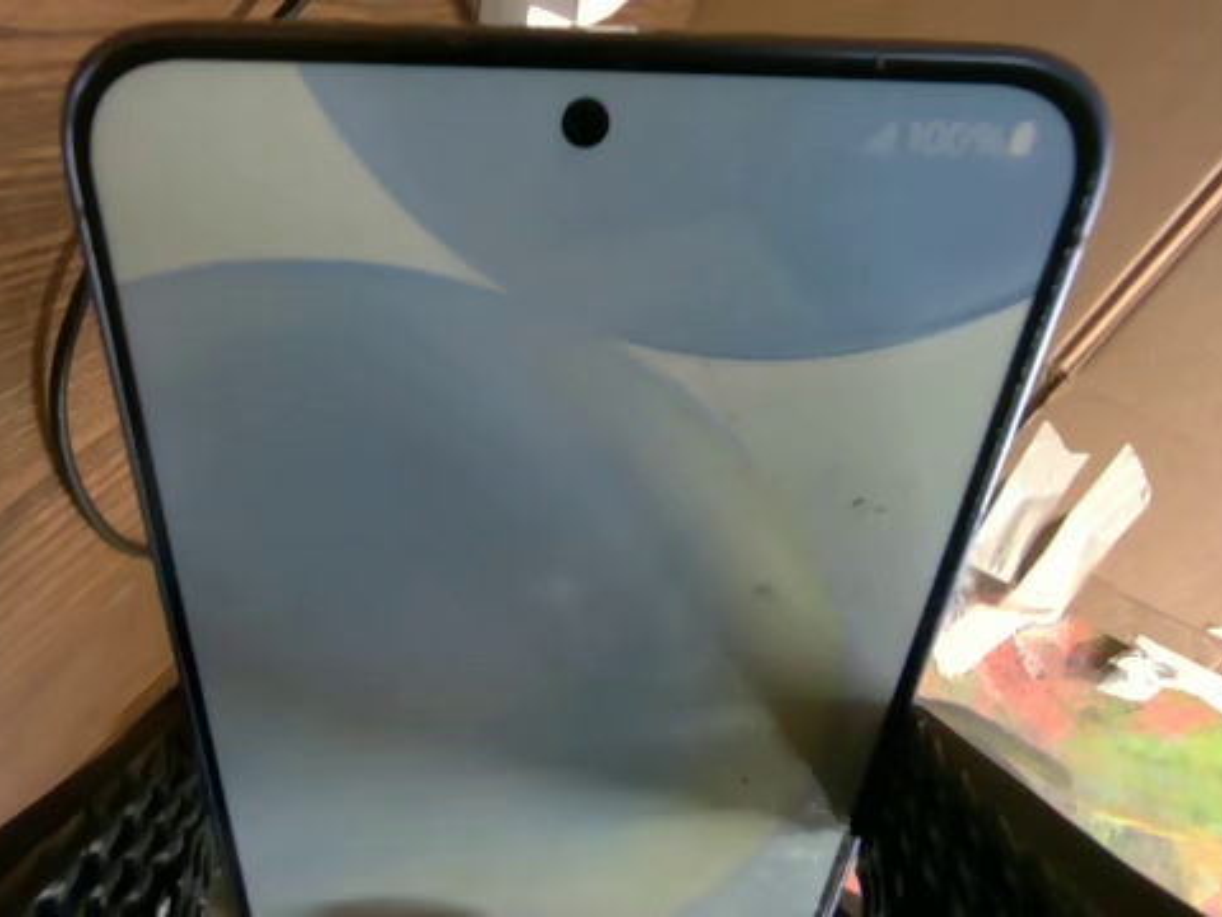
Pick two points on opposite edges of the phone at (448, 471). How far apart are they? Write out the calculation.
True size: about 7.4 cm
Edges: (136, 471), (996, 471)
Size in pixels = 996 - 136 = 860 px
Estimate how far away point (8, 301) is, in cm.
20.7
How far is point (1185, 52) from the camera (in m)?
0.605
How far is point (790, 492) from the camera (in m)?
0.072
